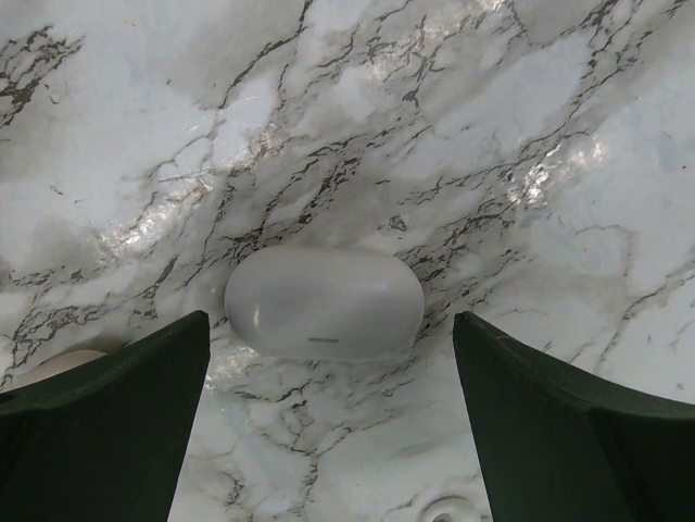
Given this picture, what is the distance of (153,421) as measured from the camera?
0.346ft

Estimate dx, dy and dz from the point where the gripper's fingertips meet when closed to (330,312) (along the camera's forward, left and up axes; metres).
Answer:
(-0.014, 0.000, 0.004)

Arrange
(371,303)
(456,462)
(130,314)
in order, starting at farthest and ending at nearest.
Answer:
(456,462) > (130,314) > (371,303)

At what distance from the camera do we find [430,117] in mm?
143

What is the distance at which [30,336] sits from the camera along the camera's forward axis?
0.526 feet

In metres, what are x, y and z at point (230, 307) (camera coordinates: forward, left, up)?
(0.142, 0.040, -0.014)

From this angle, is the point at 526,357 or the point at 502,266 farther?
the point at 502,266

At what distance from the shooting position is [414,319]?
5.54 inches

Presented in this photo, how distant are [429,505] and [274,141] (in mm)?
171

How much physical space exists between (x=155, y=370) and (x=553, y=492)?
92 millimetres

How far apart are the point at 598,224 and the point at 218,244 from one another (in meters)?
0.140

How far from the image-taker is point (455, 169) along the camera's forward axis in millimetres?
149

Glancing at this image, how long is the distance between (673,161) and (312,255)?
134mm

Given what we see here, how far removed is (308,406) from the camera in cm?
17.5

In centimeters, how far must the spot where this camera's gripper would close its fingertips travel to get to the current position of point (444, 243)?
5.0

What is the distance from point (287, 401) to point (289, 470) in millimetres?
35

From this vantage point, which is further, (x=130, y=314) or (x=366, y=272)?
(x=130, y=314)

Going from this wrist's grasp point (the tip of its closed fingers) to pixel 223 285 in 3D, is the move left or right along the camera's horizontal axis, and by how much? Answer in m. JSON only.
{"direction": "left", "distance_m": 0.041}

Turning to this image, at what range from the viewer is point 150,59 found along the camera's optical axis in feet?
0.439

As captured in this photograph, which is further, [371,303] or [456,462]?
[456,462]

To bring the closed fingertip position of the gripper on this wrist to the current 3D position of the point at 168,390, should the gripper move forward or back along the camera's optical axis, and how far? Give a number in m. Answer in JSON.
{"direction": "back", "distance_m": 0.035}

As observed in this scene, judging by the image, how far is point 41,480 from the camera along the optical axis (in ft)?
0.223

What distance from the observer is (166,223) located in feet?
0.492

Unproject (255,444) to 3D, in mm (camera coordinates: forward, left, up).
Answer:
(179, 40, -75)

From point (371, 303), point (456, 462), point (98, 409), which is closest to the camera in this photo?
point (98, 409)

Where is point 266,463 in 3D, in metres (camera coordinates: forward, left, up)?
(0.183, 0.036, -0.085)
